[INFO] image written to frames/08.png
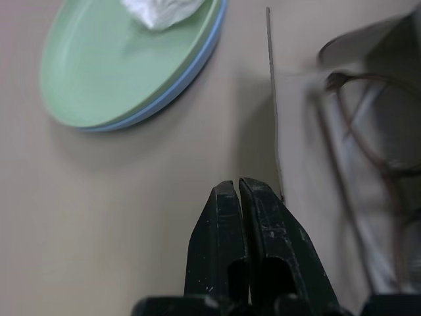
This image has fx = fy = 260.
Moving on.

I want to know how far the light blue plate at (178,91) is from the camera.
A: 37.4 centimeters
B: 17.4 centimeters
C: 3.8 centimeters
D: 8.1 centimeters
B
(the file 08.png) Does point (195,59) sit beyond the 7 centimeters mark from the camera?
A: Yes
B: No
A
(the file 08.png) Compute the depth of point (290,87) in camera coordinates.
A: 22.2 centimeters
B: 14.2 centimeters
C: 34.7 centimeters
B
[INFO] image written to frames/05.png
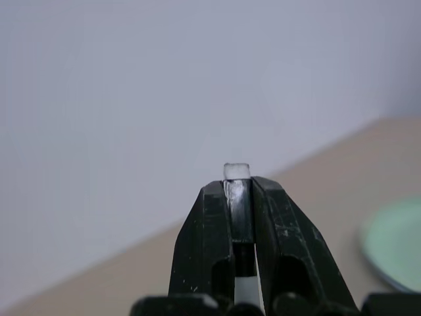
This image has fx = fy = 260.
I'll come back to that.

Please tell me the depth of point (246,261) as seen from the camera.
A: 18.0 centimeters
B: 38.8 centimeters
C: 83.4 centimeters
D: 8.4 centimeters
D
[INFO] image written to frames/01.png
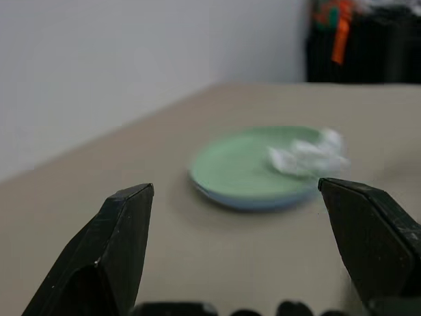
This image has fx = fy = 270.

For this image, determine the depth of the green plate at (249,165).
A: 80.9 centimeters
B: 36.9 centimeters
B
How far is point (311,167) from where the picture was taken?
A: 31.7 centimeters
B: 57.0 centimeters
A
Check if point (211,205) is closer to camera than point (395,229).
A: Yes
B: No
B
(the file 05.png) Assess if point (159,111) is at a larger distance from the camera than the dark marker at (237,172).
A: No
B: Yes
B
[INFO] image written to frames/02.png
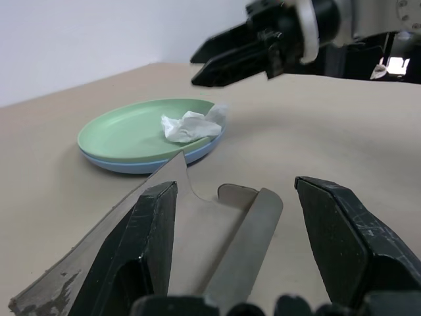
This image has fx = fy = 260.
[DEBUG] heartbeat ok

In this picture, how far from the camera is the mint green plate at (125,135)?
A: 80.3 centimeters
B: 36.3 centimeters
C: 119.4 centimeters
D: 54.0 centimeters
B
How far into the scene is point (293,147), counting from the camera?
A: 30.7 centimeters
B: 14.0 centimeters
A
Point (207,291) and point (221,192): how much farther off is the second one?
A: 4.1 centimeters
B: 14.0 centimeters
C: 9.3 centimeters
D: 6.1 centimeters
C
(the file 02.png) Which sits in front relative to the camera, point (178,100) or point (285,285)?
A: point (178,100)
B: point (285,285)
B
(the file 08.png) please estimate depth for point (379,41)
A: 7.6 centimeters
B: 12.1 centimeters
B
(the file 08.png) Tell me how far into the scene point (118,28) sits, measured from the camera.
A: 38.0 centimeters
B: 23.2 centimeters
B
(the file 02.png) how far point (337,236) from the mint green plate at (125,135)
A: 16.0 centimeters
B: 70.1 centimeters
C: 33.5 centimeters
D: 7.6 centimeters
C
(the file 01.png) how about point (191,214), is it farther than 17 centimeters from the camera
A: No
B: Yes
B
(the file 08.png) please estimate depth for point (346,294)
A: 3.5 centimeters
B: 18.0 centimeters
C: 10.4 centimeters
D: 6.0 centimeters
C
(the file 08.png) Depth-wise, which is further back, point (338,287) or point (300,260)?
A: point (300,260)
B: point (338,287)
B
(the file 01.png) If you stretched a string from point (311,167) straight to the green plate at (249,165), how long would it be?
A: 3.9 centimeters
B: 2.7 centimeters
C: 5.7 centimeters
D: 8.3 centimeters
D
